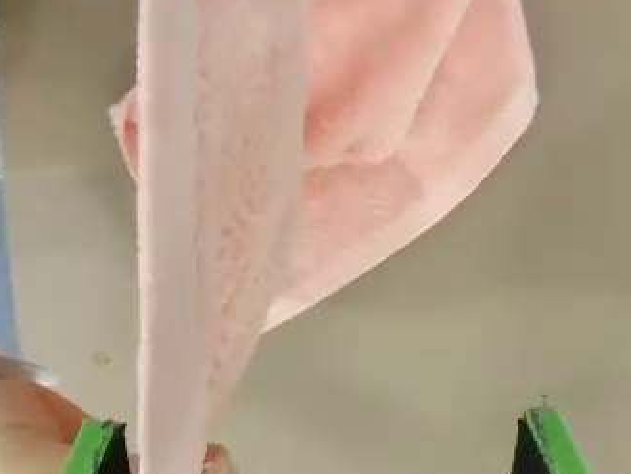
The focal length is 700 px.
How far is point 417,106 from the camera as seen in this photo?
47.7cm

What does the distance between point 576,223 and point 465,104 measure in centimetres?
12.1

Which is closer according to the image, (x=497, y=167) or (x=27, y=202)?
(x=497, y=167)

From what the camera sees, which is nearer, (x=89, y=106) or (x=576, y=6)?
(x=576, y=6)

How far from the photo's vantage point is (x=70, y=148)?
1.954 feet

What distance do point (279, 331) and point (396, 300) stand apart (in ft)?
0.340

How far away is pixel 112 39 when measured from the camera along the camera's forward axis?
56.3cm

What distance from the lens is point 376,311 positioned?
0.548m

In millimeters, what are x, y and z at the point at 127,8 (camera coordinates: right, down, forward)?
(-160, -193, 553)

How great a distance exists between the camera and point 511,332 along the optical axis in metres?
0.521

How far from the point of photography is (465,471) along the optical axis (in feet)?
1.827

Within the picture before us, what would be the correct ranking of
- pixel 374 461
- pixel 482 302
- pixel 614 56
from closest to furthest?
1. pixel 614 56
2. pixel 482 302
3. pixel 374 461

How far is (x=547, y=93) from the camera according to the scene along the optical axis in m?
0.477

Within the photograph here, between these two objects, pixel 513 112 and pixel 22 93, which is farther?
pixel 22 93

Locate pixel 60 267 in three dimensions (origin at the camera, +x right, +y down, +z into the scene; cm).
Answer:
(-24.1, 2.9, 62.6)

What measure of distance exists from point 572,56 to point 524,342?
0.723ft

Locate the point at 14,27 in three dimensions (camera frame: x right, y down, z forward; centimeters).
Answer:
(-28.1, -19.5, 58.7)

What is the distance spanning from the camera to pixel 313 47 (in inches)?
18.04

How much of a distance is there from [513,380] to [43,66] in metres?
0.490

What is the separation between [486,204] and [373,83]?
126mm

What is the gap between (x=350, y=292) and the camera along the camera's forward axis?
552 millimetres

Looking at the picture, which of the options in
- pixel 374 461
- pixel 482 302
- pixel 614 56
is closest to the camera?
pixel 614 56

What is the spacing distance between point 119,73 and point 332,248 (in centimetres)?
23.5
